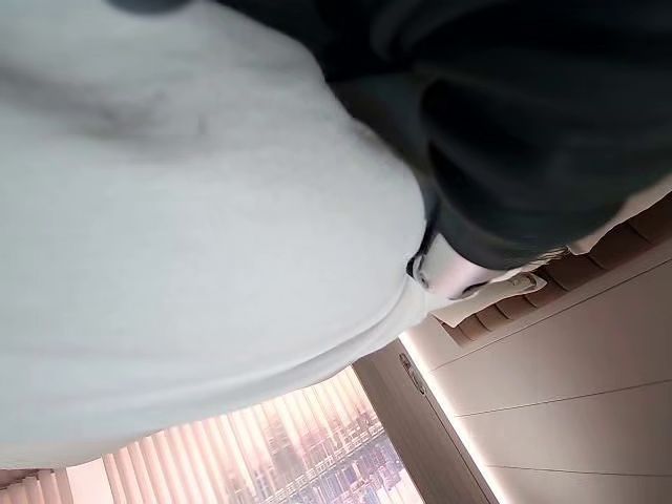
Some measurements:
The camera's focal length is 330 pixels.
I want to know how far pixel (647, 282) is from the camera. (in centimetres) Answer: 102.3 centimeters
What is the direct line distance between pixel (532, 286) and pixel (647, 282) in centimetres? Answer: 31.3 centimeters
Range to pixel (532, 286) in centimetres? Answer: 120.3 centimeters
